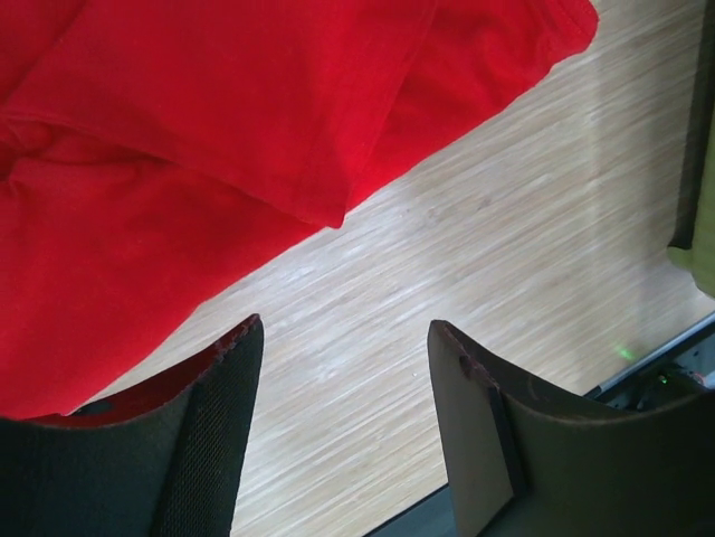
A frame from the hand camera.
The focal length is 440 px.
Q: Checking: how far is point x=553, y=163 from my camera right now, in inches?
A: ~10.2 inches
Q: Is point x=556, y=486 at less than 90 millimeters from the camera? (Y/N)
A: Y
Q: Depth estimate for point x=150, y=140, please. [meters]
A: ~0.151 meters
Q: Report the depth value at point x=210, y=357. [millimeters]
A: ~106 millimeters
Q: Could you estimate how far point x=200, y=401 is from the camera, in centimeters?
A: ~8.5 centimeters
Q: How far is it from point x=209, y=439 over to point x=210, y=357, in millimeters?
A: ~21 millimeters
